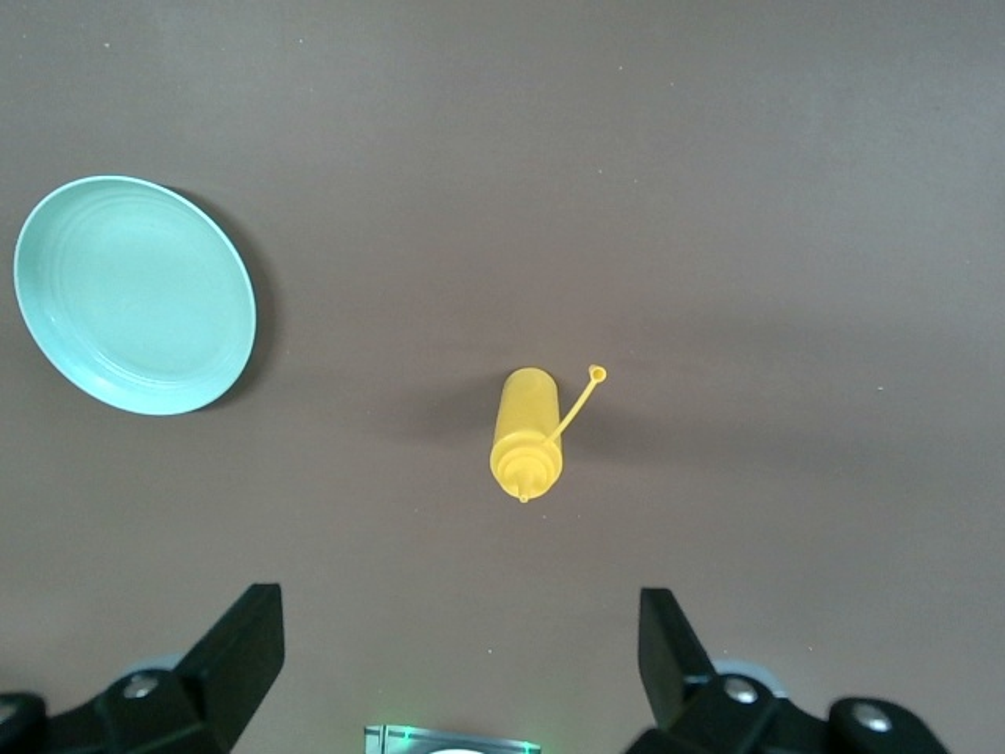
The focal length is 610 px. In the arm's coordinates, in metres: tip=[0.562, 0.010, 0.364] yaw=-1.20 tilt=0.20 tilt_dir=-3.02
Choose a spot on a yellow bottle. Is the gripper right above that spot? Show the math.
Yellow bottle: at (525, 459)
Going straight down, the gripper lands at: (509, 319)
Gap right in the picture ~ 0.015 m
Gap up in the picture ~ -0.048 m
Picture right, in the arm's axes = (cos(yaw), sin(yaw)) = (cos(-1.20), sin(-1.20)) = (0.362, -0.932)
Picture up, in the arm's axes = (-sin(yaw), cos(yaw)) = (0.932, 0.362)
Move = gap right * picture right + gap up * picture up = 0.015 * (0.362, -0.932) + (-0.048) * (0.932, 0.362) = (-0.039, -0.031) m
New position = tip + move = (0.562, 0.010) + (-0.039, -0.031) = (0.523, -0.021) m
Length of the move = sqrt((-0.039)**2 + (-0.031)**2) = 0.050 m
Lined up (within 0.02 m)? 0.050 >= 0.02, so no
